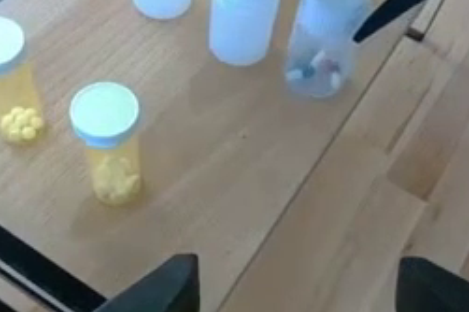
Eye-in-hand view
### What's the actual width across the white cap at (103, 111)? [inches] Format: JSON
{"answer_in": 1.0}

